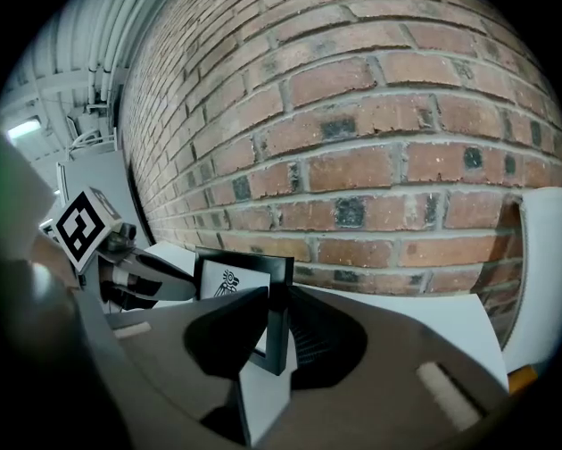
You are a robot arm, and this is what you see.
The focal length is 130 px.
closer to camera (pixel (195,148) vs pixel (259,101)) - pixel (259,101)
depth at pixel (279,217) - 22.0 cm
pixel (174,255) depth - 43.5 cm
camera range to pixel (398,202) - 13.1 cm
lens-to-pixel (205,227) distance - 34.8 cm
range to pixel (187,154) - 27.7 cm
